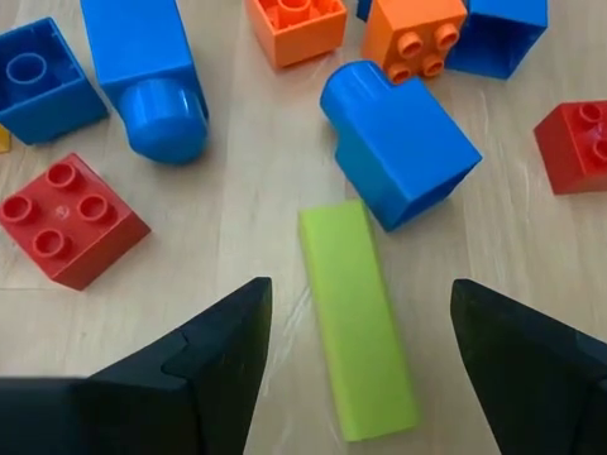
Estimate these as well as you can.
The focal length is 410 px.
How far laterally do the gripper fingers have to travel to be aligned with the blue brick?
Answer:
Right by 1.6 centimeters
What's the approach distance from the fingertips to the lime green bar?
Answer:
1.8 centimeters
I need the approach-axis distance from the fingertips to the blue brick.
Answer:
4.1 centimeters
